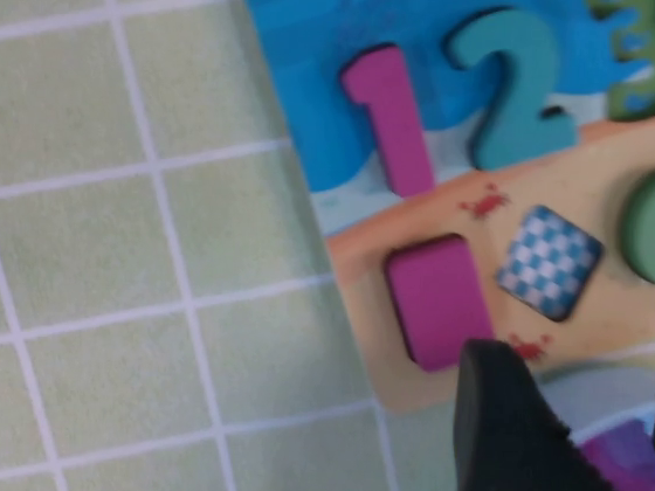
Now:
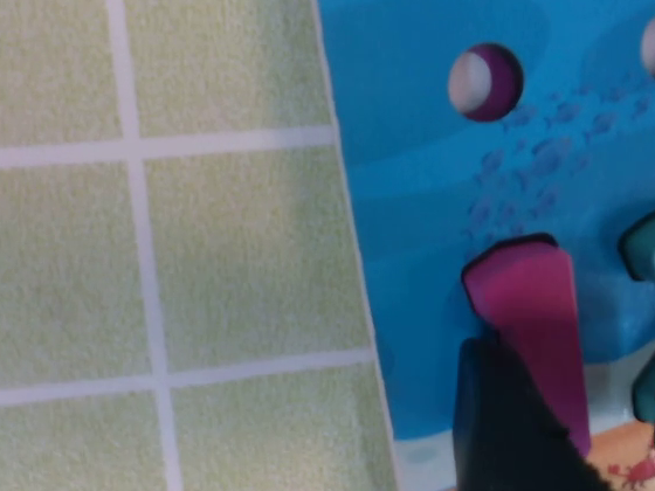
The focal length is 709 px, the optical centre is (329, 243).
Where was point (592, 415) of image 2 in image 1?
[439, 169]
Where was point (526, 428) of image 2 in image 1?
on the gripper
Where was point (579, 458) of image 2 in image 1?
on the gripper
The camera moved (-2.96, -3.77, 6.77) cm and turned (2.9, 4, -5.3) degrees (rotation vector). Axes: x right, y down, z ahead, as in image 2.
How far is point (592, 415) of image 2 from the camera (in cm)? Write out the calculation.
Match in image 1: (439, 169)
Lens distortion: small
Corrected for the turn = (439, 169) rotated by (-2.9, -4, 5.3) degrees = (393, 214)
Parallax in y = 214 - 415 = -201 px
Pixels from centre = 214 - 243 = -29 px
Depth = (focal length * move down - pixels from centre * move ahead) / parallax = (709 * (-3.77) - (-29) * 6.77) / (-201) = (-2672.93 - (-196.33)) / (-201) = -2476.6 / (-201) = 12.3 cm
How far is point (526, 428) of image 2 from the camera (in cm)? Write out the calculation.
Match in image 1: it moves with the camera, so can't triangulate
Estimated depth ≈ 8.2 cm
